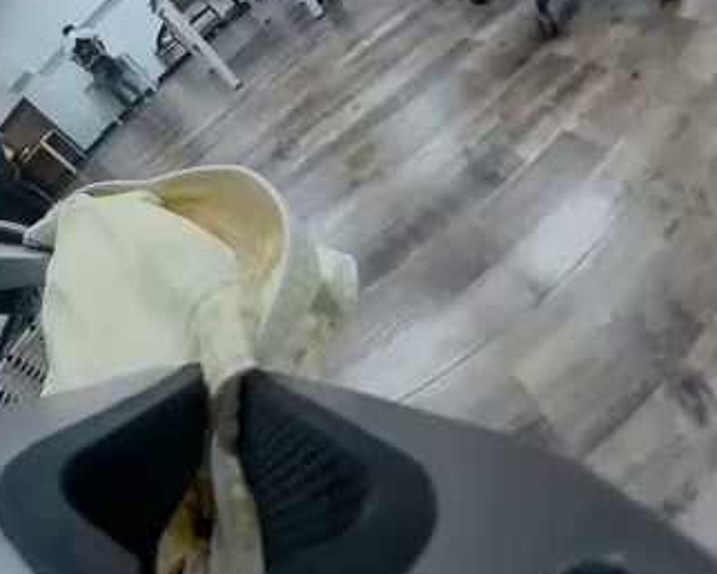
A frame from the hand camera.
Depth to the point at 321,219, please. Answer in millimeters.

About 803 mm

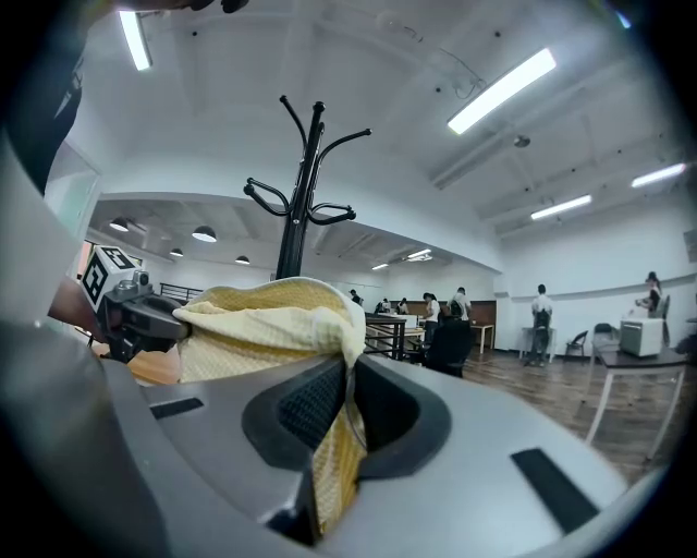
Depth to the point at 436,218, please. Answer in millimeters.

About 2566 mm

